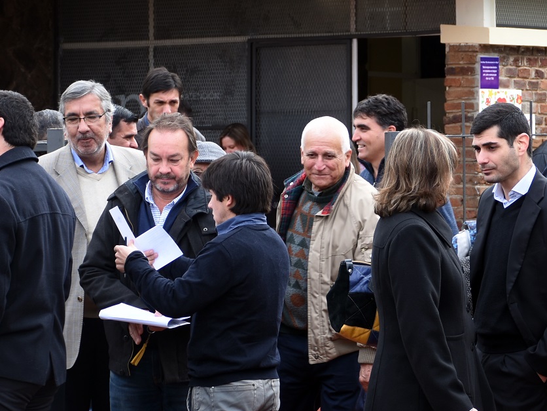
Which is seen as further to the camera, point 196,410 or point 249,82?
point 249,82

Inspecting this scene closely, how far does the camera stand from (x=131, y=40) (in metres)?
13.2

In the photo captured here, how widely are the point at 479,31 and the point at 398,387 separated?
22.0 feet

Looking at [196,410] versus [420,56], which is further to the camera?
[420,56]

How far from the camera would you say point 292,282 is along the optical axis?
20.7 ft

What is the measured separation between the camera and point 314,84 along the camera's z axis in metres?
12.3

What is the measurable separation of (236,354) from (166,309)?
339 millimetres

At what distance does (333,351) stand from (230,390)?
857 mm

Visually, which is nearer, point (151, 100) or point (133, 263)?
point (133, 263)

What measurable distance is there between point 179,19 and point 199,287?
7.96 m

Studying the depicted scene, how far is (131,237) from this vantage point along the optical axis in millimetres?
5654

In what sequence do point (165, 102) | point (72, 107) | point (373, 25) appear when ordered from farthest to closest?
point (373, 25) → point (165, 102) → point (72, 107)

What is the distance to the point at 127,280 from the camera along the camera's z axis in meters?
5.88

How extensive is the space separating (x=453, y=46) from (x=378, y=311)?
649 centimetres

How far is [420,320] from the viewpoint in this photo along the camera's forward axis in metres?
4.85

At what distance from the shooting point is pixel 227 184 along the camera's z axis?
17.9ft

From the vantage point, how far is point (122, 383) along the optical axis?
5.95m

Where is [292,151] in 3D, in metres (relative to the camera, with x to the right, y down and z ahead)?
(0.17, -0.49, 12.45)

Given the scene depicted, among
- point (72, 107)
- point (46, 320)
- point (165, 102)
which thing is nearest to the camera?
point (46, 320)

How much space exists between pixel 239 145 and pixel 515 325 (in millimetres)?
5920

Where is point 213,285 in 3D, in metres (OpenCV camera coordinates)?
(-0.23, 0.31, 5.30)

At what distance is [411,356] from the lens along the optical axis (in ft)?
16.0

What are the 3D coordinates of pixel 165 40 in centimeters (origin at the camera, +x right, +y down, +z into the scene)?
(-102, -157, 1306)
